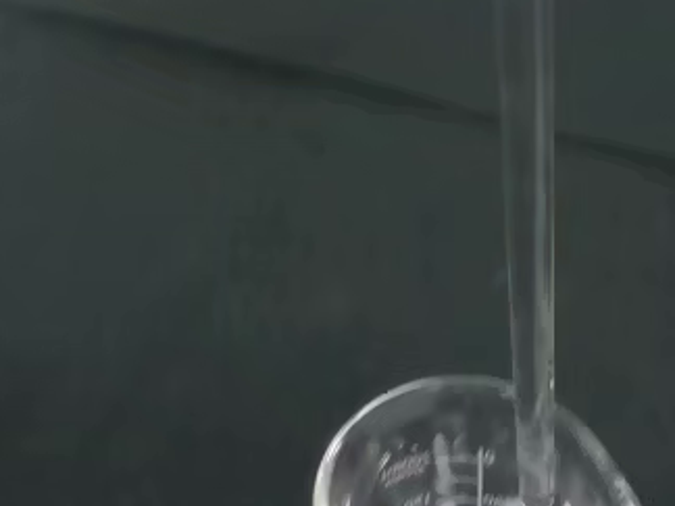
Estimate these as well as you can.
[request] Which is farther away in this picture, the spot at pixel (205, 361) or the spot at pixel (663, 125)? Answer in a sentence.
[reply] The spot at pixel (663, 125) is deeper.
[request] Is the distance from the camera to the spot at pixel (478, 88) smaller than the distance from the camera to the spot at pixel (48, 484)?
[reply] no
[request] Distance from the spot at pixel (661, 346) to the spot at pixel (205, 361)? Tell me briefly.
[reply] Looks like 15.8cm.
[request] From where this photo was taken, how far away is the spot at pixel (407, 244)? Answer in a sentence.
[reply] I'd estimate 48.6cm.
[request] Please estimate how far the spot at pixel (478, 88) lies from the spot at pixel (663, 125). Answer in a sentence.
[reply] The distance is about 8.0cm.
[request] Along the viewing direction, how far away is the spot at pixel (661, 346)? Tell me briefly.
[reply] Approximately 44.4cm.
